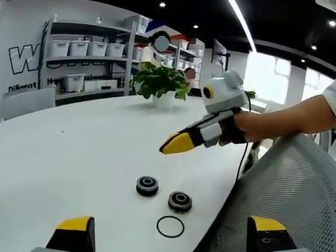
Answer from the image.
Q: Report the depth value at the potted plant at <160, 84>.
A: 944mm
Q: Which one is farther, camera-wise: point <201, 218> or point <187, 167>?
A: point <187, 167>
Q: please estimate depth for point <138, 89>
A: 1065mm
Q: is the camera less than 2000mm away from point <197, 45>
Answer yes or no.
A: no
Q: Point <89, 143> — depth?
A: 451mm
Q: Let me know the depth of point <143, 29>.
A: 2656mm
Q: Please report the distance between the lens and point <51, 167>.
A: 301mm
